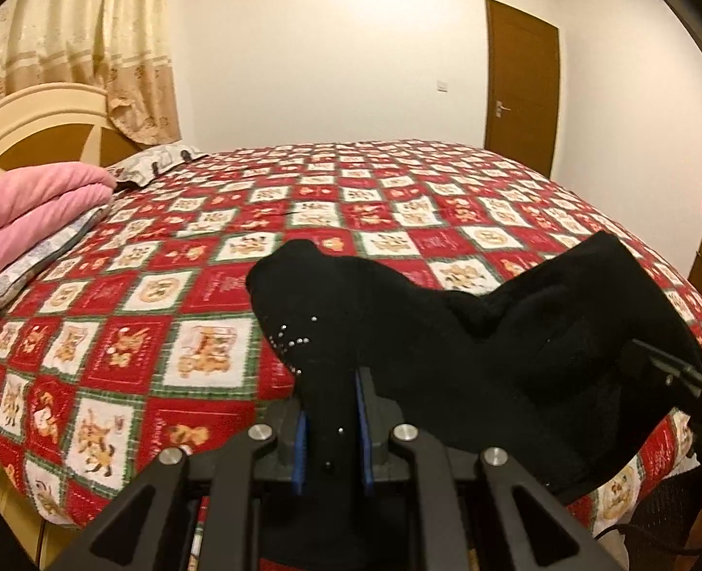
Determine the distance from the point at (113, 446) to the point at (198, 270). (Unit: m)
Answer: 0.23
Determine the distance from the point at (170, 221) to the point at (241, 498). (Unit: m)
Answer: 0.59
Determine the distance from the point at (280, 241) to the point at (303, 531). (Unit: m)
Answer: 0.37
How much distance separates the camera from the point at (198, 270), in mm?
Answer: 334
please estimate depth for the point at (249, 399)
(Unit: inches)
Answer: 8
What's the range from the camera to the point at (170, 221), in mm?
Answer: 502
